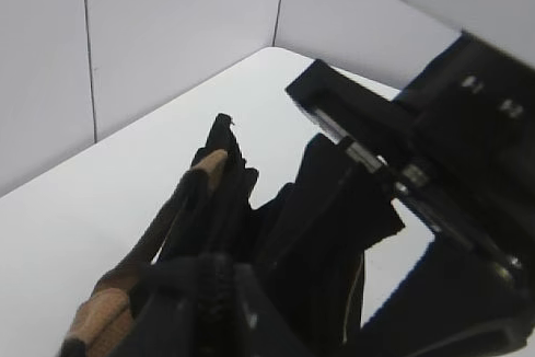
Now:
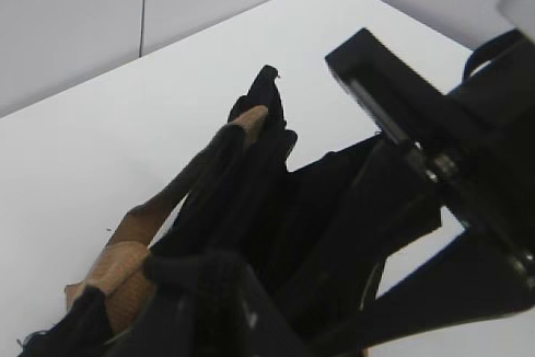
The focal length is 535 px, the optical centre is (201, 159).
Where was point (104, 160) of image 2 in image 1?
[68, 247]
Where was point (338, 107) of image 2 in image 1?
[296, 162]
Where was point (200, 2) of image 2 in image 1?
[149, 84]
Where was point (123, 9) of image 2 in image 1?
[72, 98]
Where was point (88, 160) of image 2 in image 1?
[51, 249]
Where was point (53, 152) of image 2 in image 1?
[14, 247]
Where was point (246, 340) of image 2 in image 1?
on the gripper
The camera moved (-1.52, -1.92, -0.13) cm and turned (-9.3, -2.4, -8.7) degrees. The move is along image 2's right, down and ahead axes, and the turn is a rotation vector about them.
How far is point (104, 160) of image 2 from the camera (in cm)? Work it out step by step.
Same point in image 1: (68, 247)
Lens distortion: small
Without the rotation = (68, 247) rotated by (9.3, 2.4, 8.7) degrees = (88, 140)
Parallax in y = 140 - 160 = -20 px
Pixels from centre = 140 - 159 = -19 px
Depth = (focal length · move down - pixels from centre · move ahead) / parallax = (535 · (-1.92) - (-19) · (-0.13)) / (-20) = (-1027.2 - 2.47) / (-20) = -1029.67 / (-20) = 51.5 cm
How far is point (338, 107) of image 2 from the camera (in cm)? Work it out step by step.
Same point in image 1: (296, 162)
Lens distortion: small
Without the rotation = (296, 162) rotated by (9.3, 2.4, 8.7) degrees = (325, 91)
Parallax in y = 91 - 107 = -16 px
Pixels from centre = 91 - 159 = -68 px
Depth = (focal length · move down - pixels from centre · move ahead) / parallax = (535 · (-1.92) - (-68) · (-0.13)) / (-16) = (-1027.2 - 8.84) / (-16) = -1036.04 / (-16) = 64.8 cm
